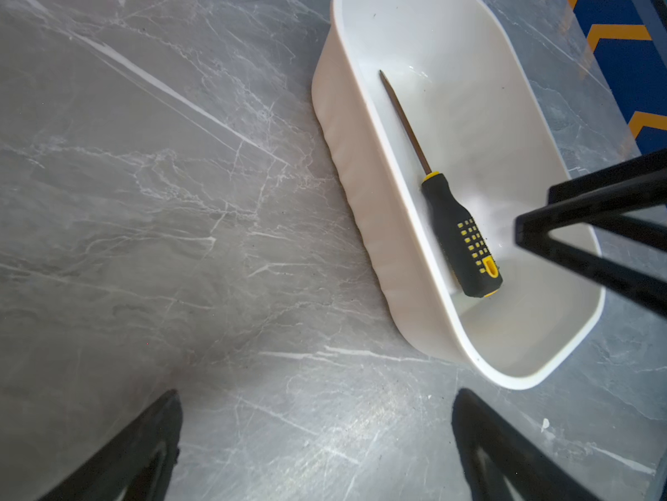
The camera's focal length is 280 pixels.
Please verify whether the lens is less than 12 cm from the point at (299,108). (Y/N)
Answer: N
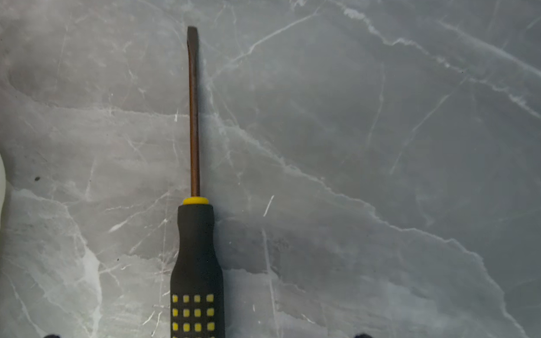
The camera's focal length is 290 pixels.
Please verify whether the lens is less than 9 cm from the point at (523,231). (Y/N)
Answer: N
